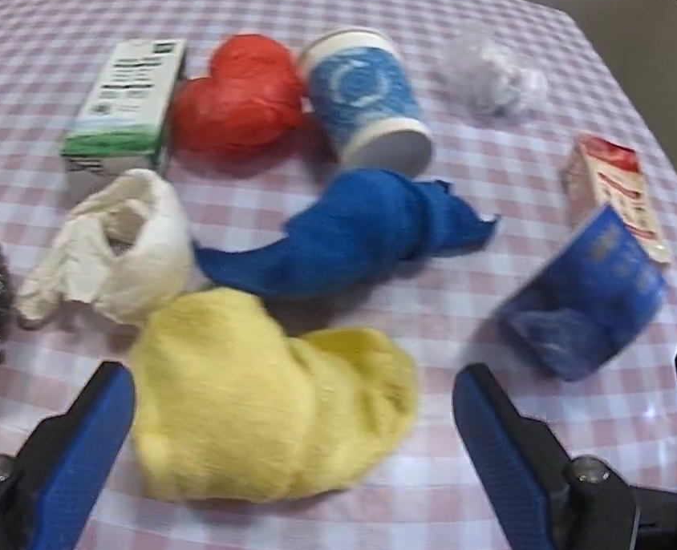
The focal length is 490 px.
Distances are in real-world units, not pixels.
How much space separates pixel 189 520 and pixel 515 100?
34.2cm

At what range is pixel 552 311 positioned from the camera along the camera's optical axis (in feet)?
0.640

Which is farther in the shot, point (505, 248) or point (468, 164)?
point (468, 164)

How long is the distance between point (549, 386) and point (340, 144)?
0.171 meters

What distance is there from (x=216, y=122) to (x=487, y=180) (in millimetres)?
176

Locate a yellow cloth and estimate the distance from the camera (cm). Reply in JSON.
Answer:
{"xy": [271, 408], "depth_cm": 15.9}

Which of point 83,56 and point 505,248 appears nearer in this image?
point 505,248

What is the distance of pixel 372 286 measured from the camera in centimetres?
24.9

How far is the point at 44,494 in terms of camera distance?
0.065 meters

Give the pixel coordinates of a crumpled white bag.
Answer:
[119,256]

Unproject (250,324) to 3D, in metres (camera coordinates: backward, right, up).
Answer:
(-0.172, -0.031, -0.018)

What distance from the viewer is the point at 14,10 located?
1.298ft

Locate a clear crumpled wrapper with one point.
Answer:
(492, 75)

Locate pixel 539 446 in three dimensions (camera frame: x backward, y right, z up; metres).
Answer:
(-0.085, 0.039, -0.033)

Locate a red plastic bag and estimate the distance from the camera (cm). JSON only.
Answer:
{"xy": [243, 103], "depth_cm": 25.8}

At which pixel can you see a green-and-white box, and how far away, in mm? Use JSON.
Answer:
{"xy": [127, 103], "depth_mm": 255}

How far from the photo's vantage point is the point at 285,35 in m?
0.391

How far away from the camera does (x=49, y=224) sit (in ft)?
0.796

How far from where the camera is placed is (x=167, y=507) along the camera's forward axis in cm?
17.2

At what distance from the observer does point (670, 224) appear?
31.7cm

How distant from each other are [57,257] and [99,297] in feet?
0.149

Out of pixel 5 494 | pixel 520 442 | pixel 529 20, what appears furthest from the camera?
pixel 529 20
